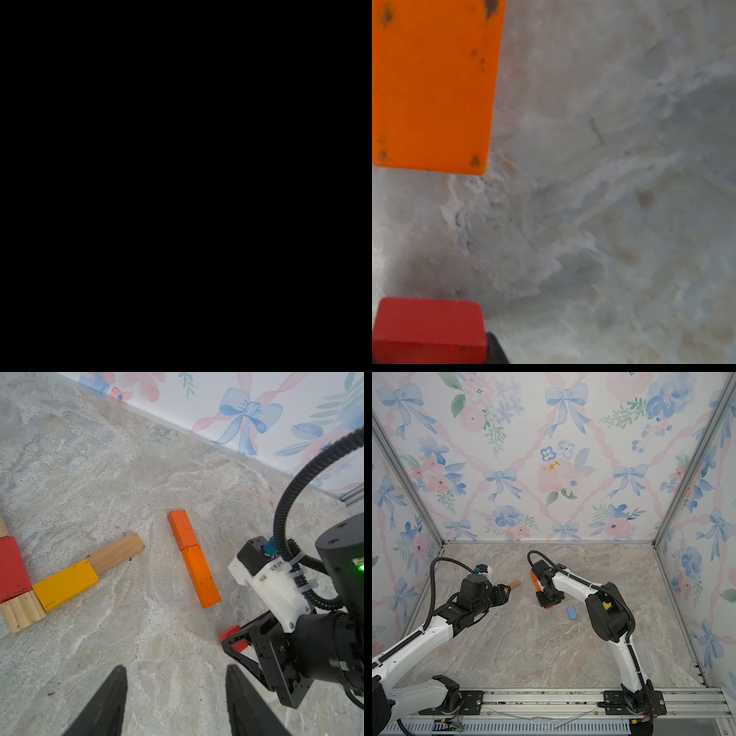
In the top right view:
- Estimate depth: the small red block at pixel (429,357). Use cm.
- Approximately 7.5 centimetres.
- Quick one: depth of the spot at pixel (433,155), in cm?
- Approximately 7.1 centimetres.
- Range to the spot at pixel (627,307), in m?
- Approximately 0.119 metres.
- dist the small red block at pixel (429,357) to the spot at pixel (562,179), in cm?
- Approximately 5.8 centimetres.
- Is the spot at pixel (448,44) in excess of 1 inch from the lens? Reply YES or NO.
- YES.
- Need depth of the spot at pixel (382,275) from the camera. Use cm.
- Approximately 9.2 centimetres.
